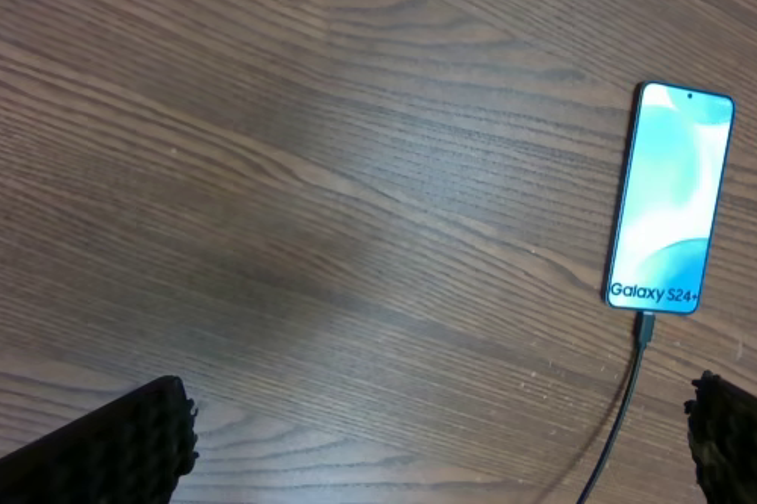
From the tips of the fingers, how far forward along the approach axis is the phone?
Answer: approximately 248 mm
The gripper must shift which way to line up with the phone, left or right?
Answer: right
